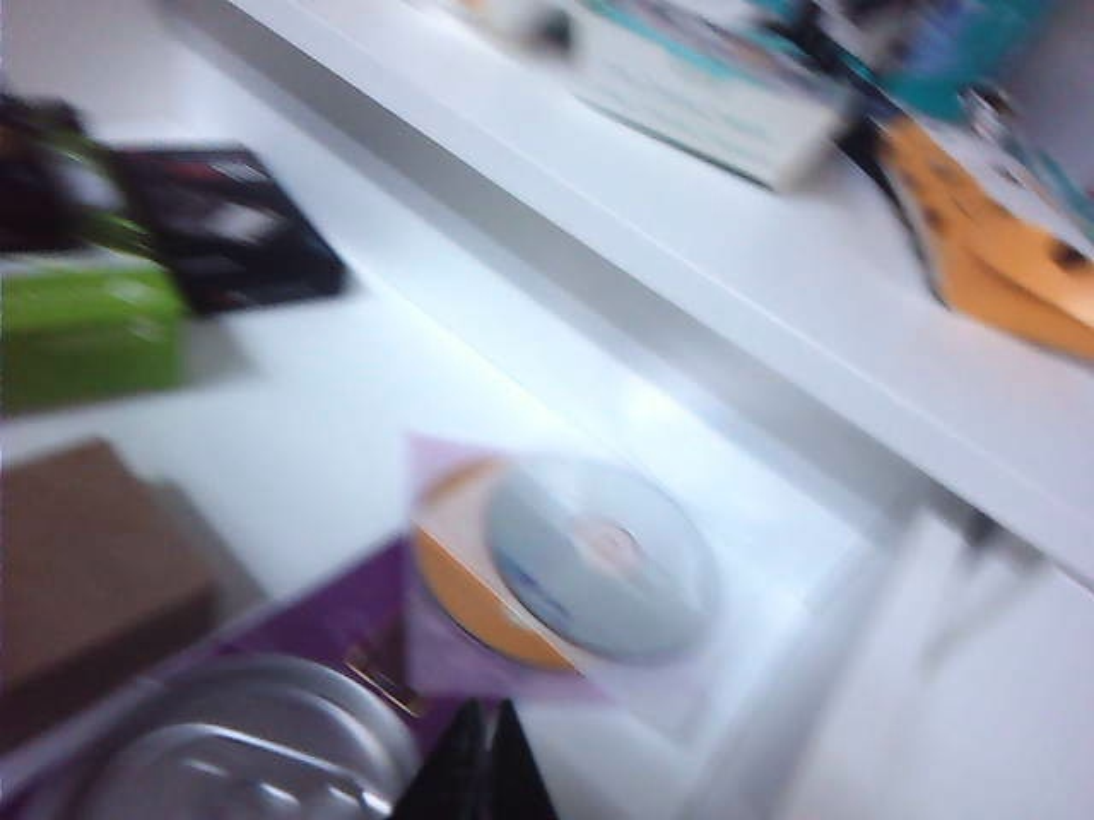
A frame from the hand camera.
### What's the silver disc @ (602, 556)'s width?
4.5 inches

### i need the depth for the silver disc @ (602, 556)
14.3 inches

